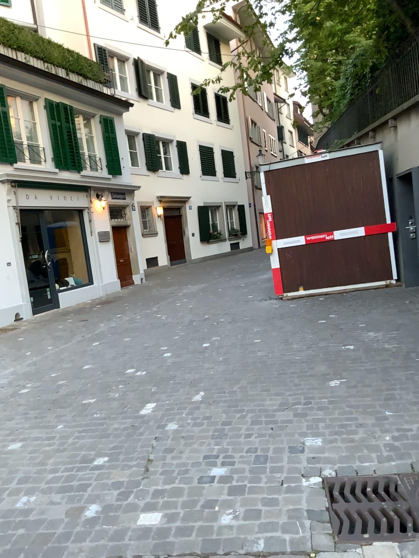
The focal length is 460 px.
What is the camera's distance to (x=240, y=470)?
2639mm

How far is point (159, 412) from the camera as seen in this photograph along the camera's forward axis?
3.72 metres

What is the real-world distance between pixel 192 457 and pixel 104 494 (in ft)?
1.84

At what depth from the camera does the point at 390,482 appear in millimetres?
2400

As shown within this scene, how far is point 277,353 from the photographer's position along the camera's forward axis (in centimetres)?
494

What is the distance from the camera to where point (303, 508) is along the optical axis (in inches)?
88.4

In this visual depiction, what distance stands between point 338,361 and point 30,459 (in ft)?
8.90

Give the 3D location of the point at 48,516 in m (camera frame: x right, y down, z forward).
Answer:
(-0.85, 1.29, 2.46)

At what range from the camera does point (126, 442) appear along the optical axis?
321 centimetres

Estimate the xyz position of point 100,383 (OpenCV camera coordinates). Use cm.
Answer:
(-109, 112, 470)

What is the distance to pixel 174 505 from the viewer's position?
2.39 metres

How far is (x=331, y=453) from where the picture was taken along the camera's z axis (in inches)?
107

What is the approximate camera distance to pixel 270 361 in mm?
4664

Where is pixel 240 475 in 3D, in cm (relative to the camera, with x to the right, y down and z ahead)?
(18, 113, 259)

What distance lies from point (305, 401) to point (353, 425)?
540 millimetres
